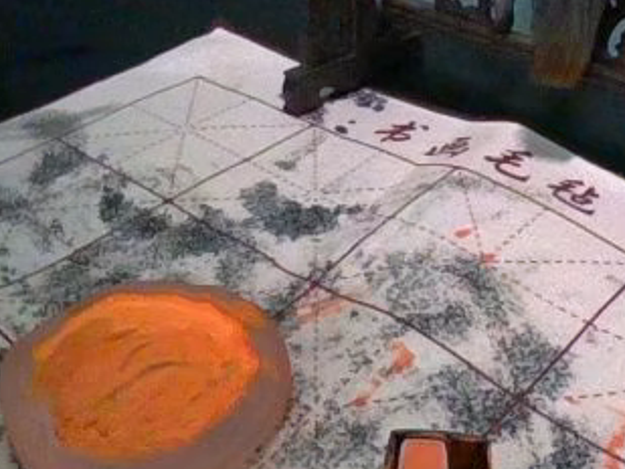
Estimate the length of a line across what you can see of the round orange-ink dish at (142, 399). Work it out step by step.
Real span: about 9.1 cm
Edges: (14, 452), (281, 340)
Apparent span = sqrt((281 - 14)^2 + (452 - 340)^2) = 290 px
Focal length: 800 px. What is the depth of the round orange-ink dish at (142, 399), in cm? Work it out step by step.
Depth = focal length * real span / apparent span = 800 * 9.1 / 290 = 25.1 cm
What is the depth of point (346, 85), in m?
0.461
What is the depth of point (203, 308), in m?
0.293
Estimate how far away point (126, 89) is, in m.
0.475
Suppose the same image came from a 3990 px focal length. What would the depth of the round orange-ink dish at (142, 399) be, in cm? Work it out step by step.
Depth = focal length * real span / apparent span = 3990 * 9.1 / 290 = 125.2 cm
